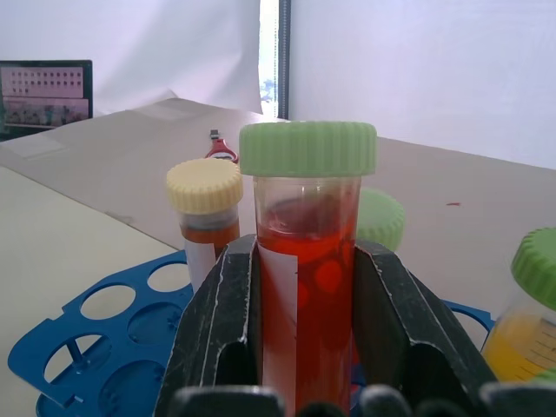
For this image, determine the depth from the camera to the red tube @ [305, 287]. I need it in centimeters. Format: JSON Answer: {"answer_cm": 8}
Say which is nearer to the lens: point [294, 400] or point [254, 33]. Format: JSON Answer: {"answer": "point [294, 400]"}
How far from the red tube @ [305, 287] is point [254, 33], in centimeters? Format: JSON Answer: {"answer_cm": 95}
